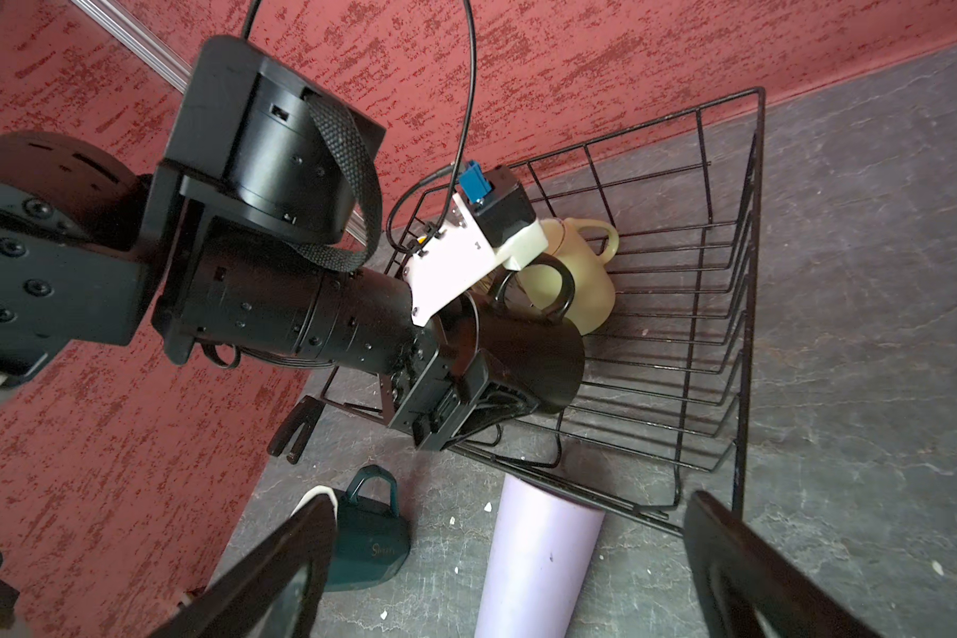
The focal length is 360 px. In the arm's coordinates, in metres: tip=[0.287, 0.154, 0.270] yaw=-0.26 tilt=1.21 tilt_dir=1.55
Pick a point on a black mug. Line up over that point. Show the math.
Black mug: pixel (532, 353)
Where the gripper would land: (695, 585)
Offset right in the picture ≈ -0.043 m
Offset up in the picture ≈ 0.117 m
Picture right, in the arm's axes = (cos(yaw), sin(yaw)) = (cos(-0.26), sin(-0.26)) = (0.966, -0.257)
Picture up, in the arm's axes = (-sin(yaw), cos(yaw)) = (0.257, 0.966)
Move = offset right * picture right + offset up * picture up = -0.043 * (0.966, -0.257) + 0.117 * (0.257, 0.966) = (-0.011, 0.124) m
Target = tip + move = (0.287, 0.154) + (-0.011, 0.124) = (0.276, 0.278) m
Distance to move = sqrt((-0.011)^2 + 0.124^2) = 0.124 m
Lined up before moving (within 0.02 m)? 0.124 >= 0.02, so no
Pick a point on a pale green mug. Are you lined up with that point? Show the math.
Pale green mug: pixel (587, 276)
Where the gripper would land: (695, 585)
Offset right in the picture ≈ -0.011 m
Offset up in the picture ≈ 0.222 m
Picture right, in the arm's axes = (cos(yaw), sin(yaw)) = (cos(-0.26), sin(-0.26)) = (0.966, -0.257)
Picture up, in the arm's axes = (-sin(yaw), cos(yaw)) = (0.257, 0.966)
Move = offset right * picture right + offset up * picture up = -0.011 * (0.966, -0.257) + 0.222 * (0.257, 0.966) = (0.046, 0.217) m
Target = tip + move = (0.287, 0.154) + (0.046, 0.217) = (0.333, 0.371) m
Distance to move = sqrt(0.046^2 + 0.217^2) = 0.222 m
Lined up (within 0.02 m)? 0.222 >= 0.02, so no
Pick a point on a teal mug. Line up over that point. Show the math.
Teal mug: pixel (370, 541)
Where the gripper would land: (695, 585)
Offset right in the picture ≈ -0.281 m
Offset up in the picture ≈ 0.037 m
Picture right, in the arm's axes = (cos(yaw), sin(yaw)) = (cos(-0.26), sin(-0.26)) = (0.966, -0.257)
Picture up, in the arm's axes = (-sin(yaw), cos(yaw)) = (0.257, 0.966)
Move = offset right * picture right + offset up * picture up = -0.281 * (0.966, -0.257) + 0.037 * (0.257, 0.966) = (-0.262, 0.108) m
Target = tip + move = (0.287, 0.154) + (-0.262, 0.108) = (0.025, 0.262) m
Distance to move = sqrt((-0.262)^2 + 0.108^2) = 0.283 m
Lined up before moving (within 0.02 m)? 0.283 >= 0.02, so no
